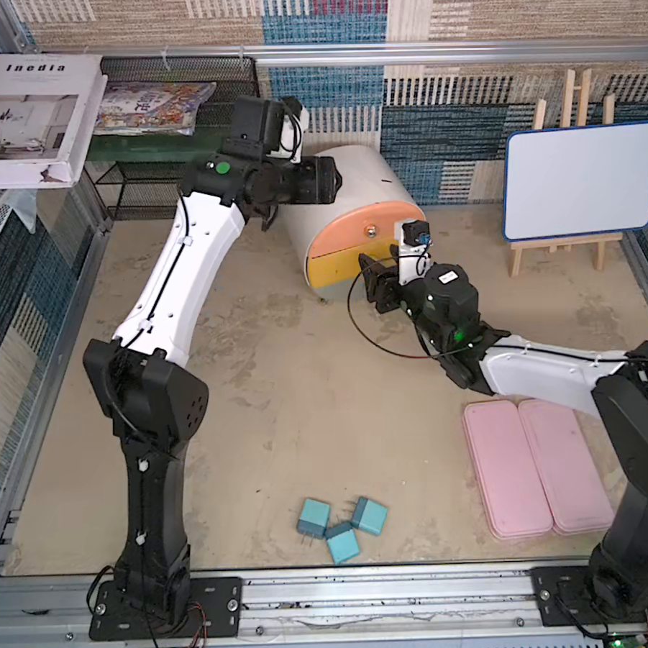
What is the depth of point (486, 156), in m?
1.17
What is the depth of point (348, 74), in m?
1.02
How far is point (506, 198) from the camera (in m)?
1.04
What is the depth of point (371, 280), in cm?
80.4
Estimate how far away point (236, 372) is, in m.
0.99
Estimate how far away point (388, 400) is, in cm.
94.6
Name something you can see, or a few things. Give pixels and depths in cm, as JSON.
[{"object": "colourful snack bag", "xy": [126, 107], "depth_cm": 85.7}, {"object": "blue framed whiteboard", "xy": [596, 177], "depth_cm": 102.4}, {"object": "green book", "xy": [224, 146], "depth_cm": 64.9}, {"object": "wooden easel", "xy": [584, 77], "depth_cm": 97.1}, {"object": "black wire shelf", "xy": [119, 189], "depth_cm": 116.8}, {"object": "white magazine box", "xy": [34, 114], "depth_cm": 77.5}]
